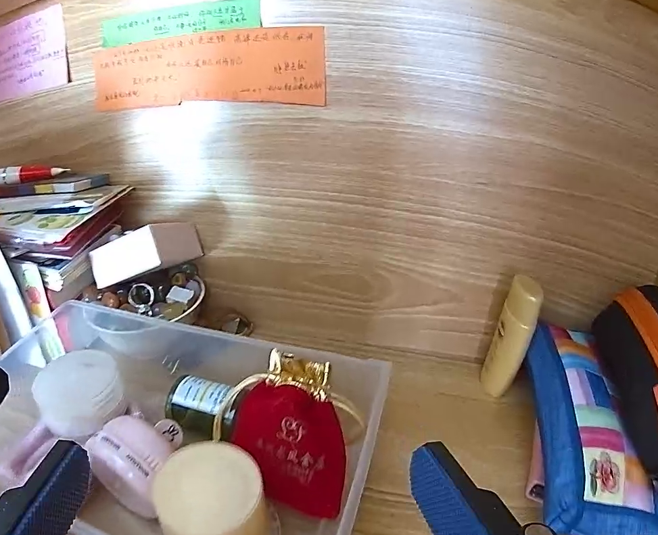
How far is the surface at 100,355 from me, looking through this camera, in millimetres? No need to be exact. Roughly 255 mm
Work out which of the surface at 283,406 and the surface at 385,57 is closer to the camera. The surface at 283,406
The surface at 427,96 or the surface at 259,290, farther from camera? The surface at 259,290
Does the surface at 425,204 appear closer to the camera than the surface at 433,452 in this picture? No
